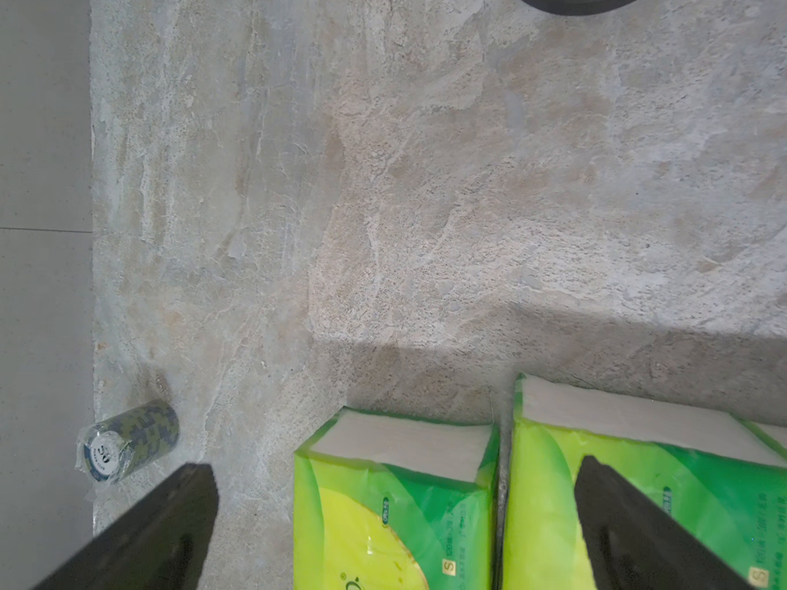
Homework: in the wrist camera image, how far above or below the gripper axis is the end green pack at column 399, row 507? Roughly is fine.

You need 3 inches down.

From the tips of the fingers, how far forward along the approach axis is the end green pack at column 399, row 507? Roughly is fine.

2 inches or so.

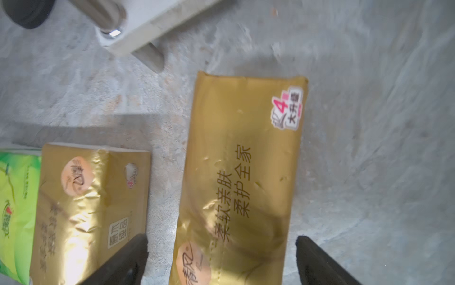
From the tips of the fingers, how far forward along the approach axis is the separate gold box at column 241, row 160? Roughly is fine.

1 inch or so.

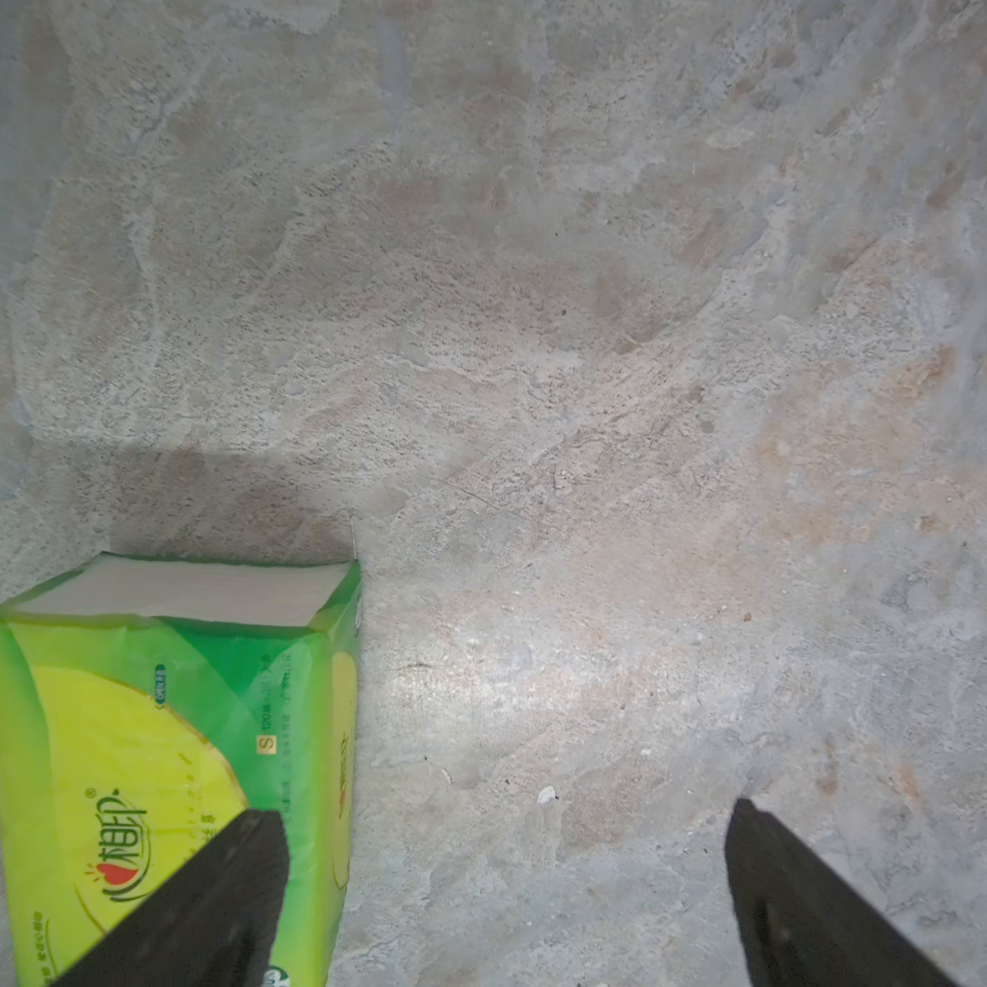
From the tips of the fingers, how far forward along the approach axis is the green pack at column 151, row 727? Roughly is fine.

2 inches or so.

